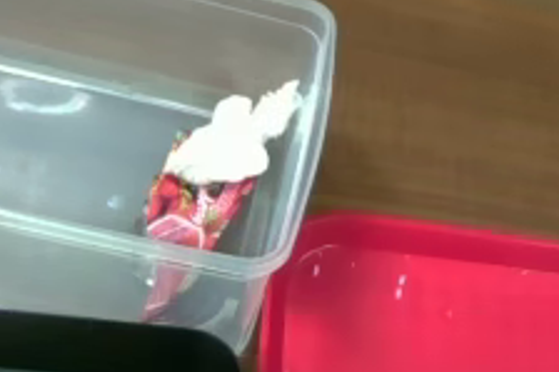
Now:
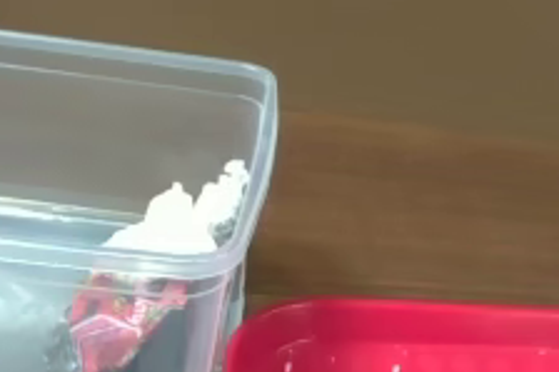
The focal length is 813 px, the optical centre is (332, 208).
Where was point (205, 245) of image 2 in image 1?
[259, 163]
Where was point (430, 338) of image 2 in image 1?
[435, 251]
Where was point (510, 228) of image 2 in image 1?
[529, 131]
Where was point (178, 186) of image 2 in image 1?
[239, 95]
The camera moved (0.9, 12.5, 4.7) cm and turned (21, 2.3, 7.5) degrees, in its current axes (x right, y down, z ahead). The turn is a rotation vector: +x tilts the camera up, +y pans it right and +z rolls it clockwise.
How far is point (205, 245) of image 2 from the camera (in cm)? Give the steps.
In image 1: (259, 163)
Lens distortion: small
Corrected for the turn = (259, 163) rotated by (-21, -2.3, -7.5) degrees = (236, 482)
Disparity in y = 482 - 245 = 237 px
Pixels from centre = 482 - 208 = 274 px
Depth = (focal length * move down - pixels from centre * move ahead) / disparity = (813 * 12.5 - 274 * 4.7) / 237 = (10162.5 - 1287.8) / 237 = 8874.7 / 237 = 37.4 cm
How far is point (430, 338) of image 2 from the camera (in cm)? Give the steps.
In image 1: (435, 251)
Lens distortion: small
Corrected for the turn = (435, 251) rotated by (-21, -2.3, -7.5) degrees = (435, 555)
Disparity in y = 555 - 338 = 217 px
Pixels from centre = 555 - 208 = 347 px
Depth = (focal length * move down - pixels from centre * move ahead) / disparity = (813 * 12.5 - 347 * 4.7) / 217 = (10162.5 - 1630.9) / 217 = 8531.6 / 217 = 39.3 cm
